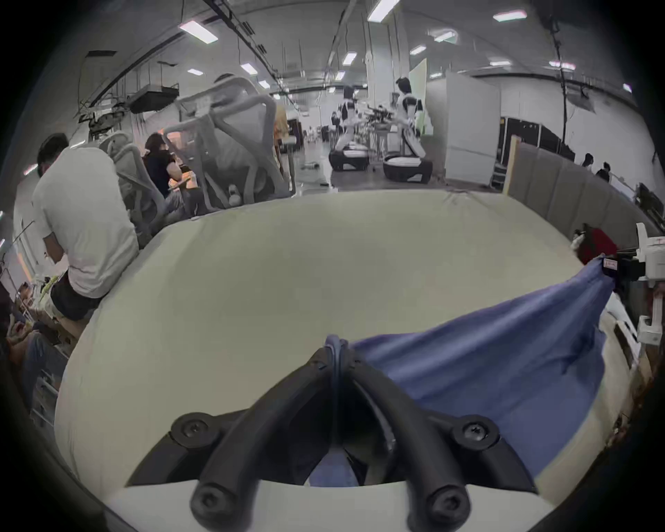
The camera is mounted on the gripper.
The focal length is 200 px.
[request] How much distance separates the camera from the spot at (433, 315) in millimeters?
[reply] 308
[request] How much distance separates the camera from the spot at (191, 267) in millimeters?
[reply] 475
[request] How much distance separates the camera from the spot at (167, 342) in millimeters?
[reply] 283
